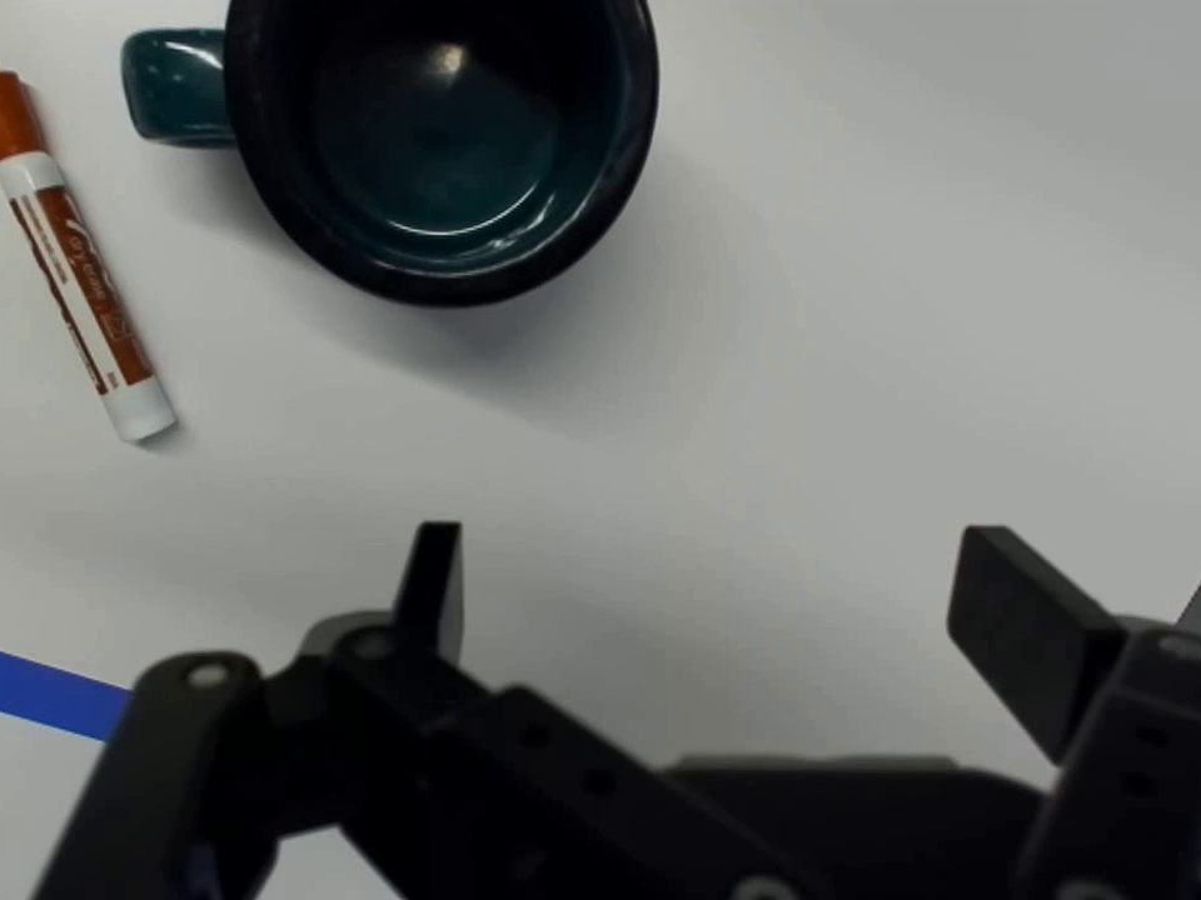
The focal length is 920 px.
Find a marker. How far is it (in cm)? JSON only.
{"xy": [81, 275], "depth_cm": 28.6}
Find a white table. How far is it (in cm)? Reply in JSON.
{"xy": [852, 375], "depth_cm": 34.0}
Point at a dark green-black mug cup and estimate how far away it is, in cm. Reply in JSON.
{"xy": [439, 149], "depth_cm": 28.4}
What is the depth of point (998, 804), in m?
0.090
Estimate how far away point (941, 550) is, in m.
0.366
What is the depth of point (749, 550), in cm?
35.5
